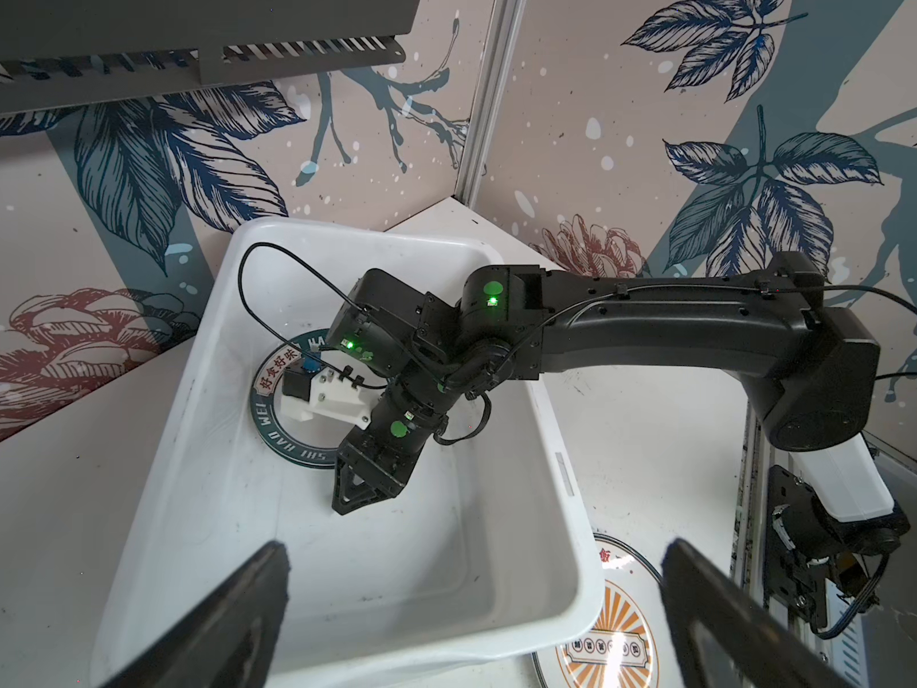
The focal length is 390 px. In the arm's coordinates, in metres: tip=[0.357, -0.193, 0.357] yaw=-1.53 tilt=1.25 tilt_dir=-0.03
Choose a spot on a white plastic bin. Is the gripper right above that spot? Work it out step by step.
White plastic bin: at (451, 577)
Spot straight below the gripper: (400, 671)
Error right in the picture ≈ 0.054 m
Error up in the picture ≈ 0.086 m
Picture right, in the arm's axes = (cos(yaw), sin(yaw)) = (cos(-1.53), sin(-1.53)) = (0.041, -0.999)
Picture up, in the arm's axes = (-sin(yaw), cos(yaw)) = (0.999, 0.041)
Move = error right × picture right + error up × picture up = 0.054 × (0.041, -0.999) + 0.086 × (0.999, 0.041) = (0.088, -0.050) m
Target = tip + move = (0.357, -0.193) + (0.088, -0.050) = (0.445, -0.243) m
Distance to move = √(0.088² + (-0.050)²) = 0.101 m
Lined up (within 0.02 m)? 0.101 ≥ 0.02, so no
